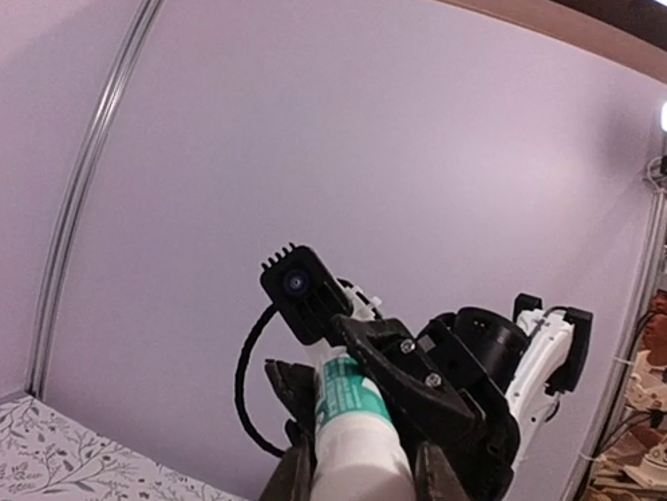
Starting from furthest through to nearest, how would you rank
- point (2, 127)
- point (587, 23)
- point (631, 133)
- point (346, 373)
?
point (587, 23) > point (631, 133) > point (2, 127) > point (346, 373)

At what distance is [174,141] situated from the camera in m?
0.767

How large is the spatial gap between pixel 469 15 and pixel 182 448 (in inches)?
36.65

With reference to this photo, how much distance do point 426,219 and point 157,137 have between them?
1.628ft

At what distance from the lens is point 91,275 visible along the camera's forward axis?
77.0cm

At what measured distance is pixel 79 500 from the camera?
0.493 meters

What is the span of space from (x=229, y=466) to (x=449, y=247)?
1.742ft

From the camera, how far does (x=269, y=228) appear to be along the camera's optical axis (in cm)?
74.5

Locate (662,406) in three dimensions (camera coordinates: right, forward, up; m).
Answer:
(0.588, 0.645, -0.290)

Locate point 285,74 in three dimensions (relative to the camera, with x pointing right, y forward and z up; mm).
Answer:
(-85, 754, 306)

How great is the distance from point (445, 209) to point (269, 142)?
0.312 metres

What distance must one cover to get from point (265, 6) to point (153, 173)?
1.217ft

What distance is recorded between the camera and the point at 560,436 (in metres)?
0.678

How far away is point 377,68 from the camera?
2.427 feet

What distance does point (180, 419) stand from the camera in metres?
0.738

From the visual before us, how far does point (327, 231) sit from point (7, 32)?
58.4 cm

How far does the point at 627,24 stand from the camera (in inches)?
73.91

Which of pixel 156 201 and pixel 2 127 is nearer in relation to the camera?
pixel 2 127

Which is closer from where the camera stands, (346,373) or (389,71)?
(346,373)

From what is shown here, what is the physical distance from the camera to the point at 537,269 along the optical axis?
2.300 ft

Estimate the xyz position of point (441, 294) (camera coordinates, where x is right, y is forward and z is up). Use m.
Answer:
(0.172, 0.714, -0.070)

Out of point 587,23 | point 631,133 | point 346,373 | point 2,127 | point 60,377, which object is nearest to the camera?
point 346,373

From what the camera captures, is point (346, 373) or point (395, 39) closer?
point (346, 373)
